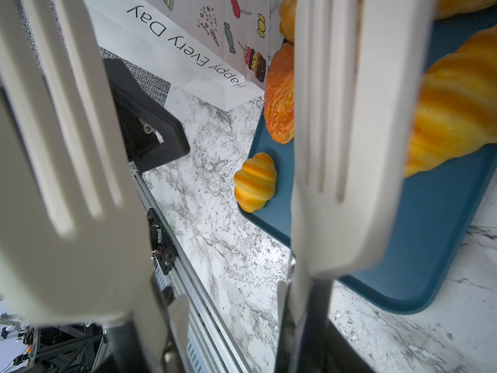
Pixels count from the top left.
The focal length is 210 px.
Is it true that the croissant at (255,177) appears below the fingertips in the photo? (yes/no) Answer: No.
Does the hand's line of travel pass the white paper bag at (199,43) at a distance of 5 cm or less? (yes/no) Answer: No.
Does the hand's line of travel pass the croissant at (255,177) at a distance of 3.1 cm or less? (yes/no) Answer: No.
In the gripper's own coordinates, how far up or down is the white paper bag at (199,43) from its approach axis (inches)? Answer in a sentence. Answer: The gripper's vertical error to the white paper bag at (199,43), expressed in its own frame, is 4.5 in up.
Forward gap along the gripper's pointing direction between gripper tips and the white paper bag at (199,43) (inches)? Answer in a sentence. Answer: Counting only the direction the gripper points, the white paper bag at (199,43) is ahead of the jaw tips by 10.1 in.
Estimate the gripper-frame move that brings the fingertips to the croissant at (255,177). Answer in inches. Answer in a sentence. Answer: The TCP reaches the croissant at (255,177) after a tool-frame translation of 1.3 in right, 2.1 in down and 8.7 in forward.
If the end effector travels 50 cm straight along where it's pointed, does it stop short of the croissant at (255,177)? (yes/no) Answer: No.
